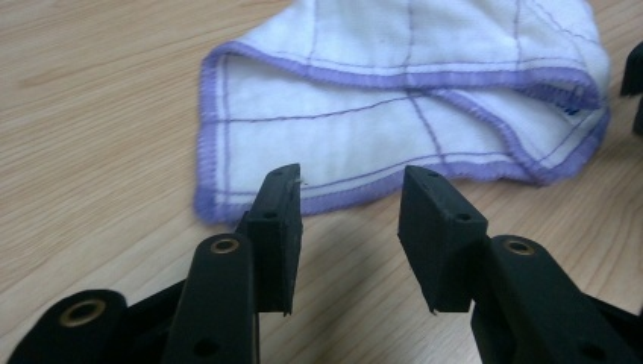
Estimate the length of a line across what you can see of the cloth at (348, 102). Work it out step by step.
Actual size: about 18.3 cm
Opposite edges: (200, 117), (609, 78)
Apparent size = sqrt((609 - 200)^2 + (117 - 78)^2) = 411 px
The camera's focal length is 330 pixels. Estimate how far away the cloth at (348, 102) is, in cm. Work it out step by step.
Depth = focal length * actual size / apparent size = 330 * 18.3 / 411 = 14.7 cm
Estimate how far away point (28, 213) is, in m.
0.121
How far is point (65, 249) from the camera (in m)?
0.115
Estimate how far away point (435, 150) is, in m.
0.130
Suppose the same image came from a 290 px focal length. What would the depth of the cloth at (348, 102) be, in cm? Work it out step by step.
Depth = focal length * actual size / apparent size = 290 * 18.3 / 411 = 12.9 cm
